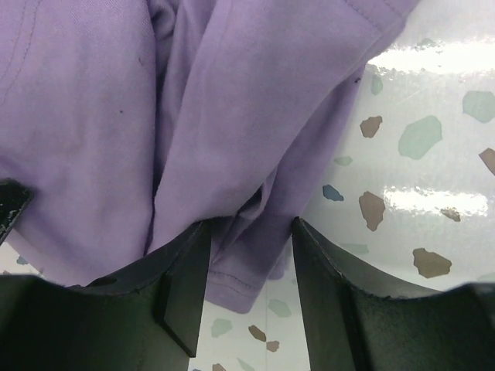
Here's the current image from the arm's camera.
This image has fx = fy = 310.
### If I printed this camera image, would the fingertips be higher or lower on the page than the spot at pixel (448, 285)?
Higher

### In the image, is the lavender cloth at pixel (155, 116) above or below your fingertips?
Above

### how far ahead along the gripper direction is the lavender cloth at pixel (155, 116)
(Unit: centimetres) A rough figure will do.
Approx. 3 centimetres

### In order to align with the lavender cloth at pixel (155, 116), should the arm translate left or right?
Left

